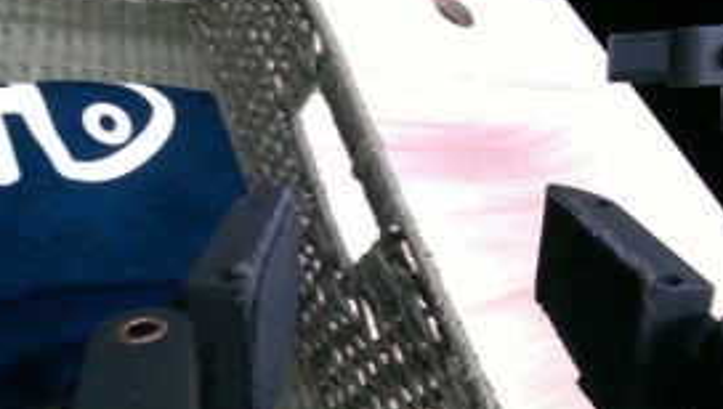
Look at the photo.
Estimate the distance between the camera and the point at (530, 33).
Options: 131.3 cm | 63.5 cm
63.5 cm
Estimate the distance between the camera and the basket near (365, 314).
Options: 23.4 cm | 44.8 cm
23.4 cm
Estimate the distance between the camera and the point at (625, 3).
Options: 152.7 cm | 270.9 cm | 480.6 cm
152.7 cm
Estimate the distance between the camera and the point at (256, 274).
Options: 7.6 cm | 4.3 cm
7.6 cm
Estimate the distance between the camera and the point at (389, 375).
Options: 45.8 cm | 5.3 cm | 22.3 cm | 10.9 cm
22.3 cm
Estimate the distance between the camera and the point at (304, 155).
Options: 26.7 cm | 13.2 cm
26.7 cm
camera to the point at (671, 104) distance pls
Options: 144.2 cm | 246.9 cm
144.2 cm
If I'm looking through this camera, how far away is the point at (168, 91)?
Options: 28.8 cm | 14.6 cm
28.8 cm
